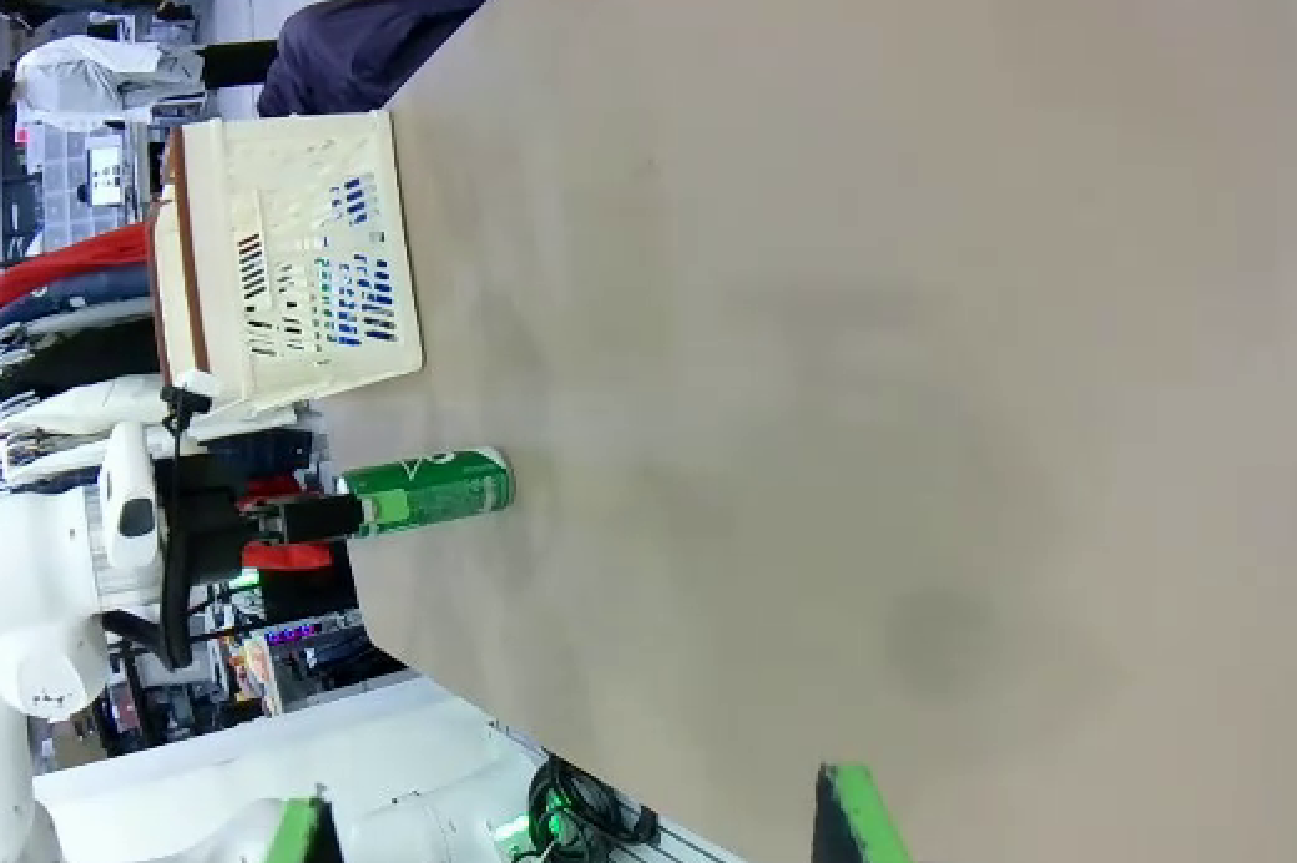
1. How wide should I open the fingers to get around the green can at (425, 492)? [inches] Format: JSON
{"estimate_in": 1.9}
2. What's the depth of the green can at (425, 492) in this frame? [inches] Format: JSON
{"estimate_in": 25.2}
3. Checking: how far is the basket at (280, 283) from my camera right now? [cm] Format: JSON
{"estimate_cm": 72.8}
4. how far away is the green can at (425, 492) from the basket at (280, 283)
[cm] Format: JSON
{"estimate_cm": 25.5}
